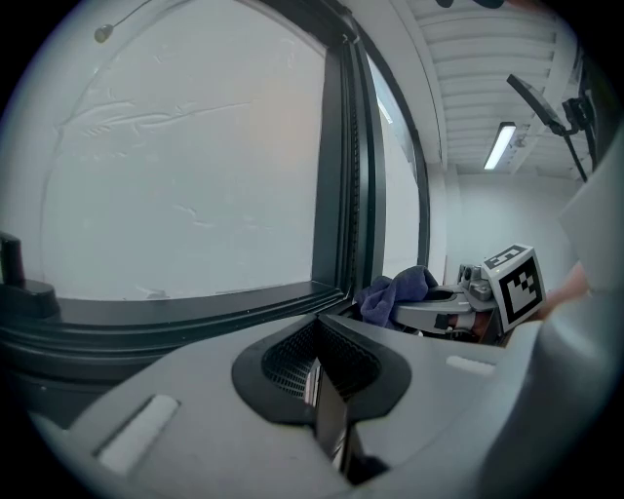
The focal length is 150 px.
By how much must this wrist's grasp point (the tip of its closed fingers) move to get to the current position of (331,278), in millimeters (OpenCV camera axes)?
(20, -1, 129)

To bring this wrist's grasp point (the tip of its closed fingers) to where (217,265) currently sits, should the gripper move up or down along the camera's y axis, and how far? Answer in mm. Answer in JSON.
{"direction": "up", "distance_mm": 31}

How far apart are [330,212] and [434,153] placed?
9.697 ft

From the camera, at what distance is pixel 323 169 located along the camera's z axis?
0.844ft

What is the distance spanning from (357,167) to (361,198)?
0.06 m

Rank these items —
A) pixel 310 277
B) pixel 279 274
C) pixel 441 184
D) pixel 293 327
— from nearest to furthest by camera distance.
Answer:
pixel 293 327, pixel 279 274, pixel 310 277, pixel 441 184

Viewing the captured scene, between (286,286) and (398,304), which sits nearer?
(398,304)

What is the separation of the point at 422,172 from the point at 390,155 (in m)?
1.47

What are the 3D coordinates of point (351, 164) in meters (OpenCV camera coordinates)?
(0.063, -0.140, 0.226)

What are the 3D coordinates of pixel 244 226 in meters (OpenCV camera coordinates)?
(-0.090, -0.026, 0.179)

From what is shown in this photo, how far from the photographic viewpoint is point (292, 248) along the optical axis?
237mm

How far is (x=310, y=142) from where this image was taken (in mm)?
251

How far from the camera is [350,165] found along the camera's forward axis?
0.741 feet

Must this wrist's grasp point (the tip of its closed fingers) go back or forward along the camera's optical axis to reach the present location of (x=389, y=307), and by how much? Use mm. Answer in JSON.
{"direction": "forward", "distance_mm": 52}

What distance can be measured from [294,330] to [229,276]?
0.13 metres

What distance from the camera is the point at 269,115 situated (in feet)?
0.60

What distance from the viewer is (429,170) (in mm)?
2045

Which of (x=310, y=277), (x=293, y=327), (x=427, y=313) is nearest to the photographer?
(x=293, y=327)

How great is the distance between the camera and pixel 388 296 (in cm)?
16.6

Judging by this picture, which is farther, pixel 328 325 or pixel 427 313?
pixel 427 313

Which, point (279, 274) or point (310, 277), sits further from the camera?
point (310, 277)

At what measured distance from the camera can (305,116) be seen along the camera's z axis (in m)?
0.24

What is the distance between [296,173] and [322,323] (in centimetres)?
22.8

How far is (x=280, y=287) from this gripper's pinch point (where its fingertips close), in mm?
122

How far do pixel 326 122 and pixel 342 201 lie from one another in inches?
7.55

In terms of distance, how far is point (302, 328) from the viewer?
88 millimetres

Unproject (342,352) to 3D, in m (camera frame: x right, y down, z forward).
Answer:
(0.017, 0.063, 0.076)
